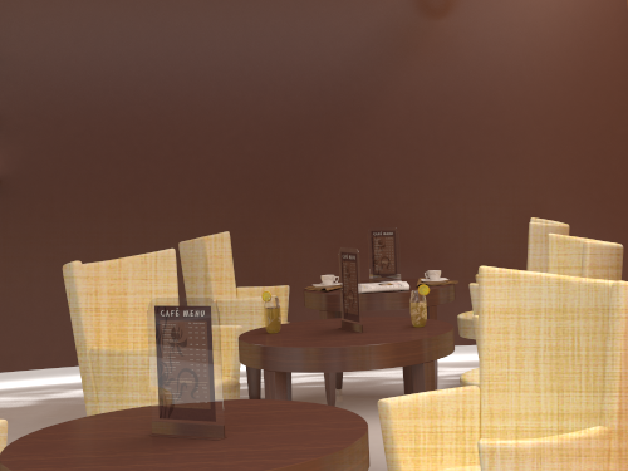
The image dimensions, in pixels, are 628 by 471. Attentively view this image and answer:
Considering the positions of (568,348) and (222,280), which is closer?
(568,348)

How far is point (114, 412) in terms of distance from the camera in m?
3.10

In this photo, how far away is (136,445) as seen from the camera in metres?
2.69

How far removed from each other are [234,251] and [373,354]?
3.89 m

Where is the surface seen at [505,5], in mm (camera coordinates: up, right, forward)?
(1611, 1341, 7676)

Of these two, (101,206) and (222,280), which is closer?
(222,280)

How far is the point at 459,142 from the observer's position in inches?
306

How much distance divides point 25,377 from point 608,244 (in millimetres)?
4906

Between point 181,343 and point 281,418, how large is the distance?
347 millimetres

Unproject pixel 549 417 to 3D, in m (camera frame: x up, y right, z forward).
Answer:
(-0.51, 0.66, 3.09)

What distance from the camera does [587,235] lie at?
25.1 feet

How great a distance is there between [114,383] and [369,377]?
10.4 feet

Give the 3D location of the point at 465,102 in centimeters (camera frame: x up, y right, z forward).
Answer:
(94, 106, 775)

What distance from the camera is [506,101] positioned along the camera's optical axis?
7.71 meters

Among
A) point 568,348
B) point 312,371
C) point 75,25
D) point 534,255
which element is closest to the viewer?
point 568,348

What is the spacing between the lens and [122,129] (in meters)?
7.83

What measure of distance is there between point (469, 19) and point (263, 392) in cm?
294

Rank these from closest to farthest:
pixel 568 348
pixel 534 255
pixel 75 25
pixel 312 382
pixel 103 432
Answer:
pixel 103 432, pixel 568 348, pixel 534 255, pixel 312 382, pixel 75 25

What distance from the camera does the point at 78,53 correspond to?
7.77m

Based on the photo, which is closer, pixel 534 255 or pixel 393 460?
pixel 393 460

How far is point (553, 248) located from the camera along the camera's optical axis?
482 cm

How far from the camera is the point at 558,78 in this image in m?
7.64

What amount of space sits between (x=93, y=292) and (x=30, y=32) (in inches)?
136
